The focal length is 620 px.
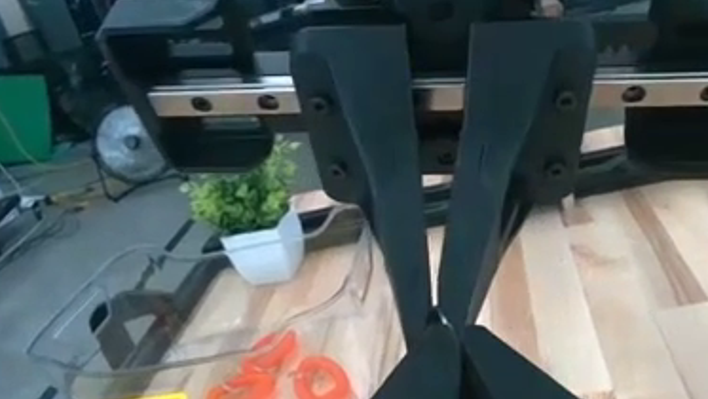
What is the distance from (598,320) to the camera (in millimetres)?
467

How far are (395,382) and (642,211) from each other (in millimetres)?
592

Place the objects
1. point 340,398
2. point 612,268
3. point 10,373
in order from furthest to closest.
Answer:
1. point 10,373
2. point 612,268
3. point 340,398

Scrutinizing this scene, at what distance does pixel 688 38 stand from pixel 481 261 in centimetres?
8.3

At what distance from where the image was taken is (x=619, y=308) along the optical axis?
47.4cm

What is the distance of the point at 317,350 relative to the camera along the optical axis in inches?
21.62

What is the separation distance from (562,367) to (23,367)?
2.873 m

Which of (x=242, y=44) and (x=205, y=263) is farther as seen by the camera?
(x=205, y=263)

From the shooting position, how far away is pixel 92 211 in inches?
182.11

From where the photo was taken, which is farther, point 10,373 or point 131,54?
point 10,373

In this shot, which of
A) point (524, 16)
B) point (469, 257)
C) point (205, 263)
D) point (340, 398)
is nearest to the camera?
point (469, 257)

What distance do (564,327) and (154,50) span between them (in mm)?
394

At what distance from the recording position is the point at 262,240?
0.669 metres

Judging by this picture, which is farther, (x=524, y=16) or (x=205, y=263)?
(x=205, y=263)

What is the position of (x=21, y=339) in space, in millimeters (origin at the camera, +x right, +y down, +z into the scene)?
(-1582, 673, 3015)

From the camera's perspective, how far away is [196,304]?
703mm

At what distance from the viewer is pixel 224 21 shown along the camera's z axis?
0.591 ft

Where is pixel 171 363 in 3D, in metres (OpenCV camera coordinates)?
(-0.177, 0.161, 0.604)

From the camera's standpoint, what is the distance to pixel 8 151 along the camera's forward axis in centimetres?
498.9

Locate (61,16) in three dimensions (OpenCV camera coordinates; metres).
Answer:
(-2.187, -1.366, 4.924)

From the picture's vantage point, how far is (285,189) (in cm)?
66.4

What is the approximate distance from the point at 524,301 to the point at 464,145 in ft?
1.291

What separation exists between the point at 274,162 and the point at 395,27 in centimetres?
49.3
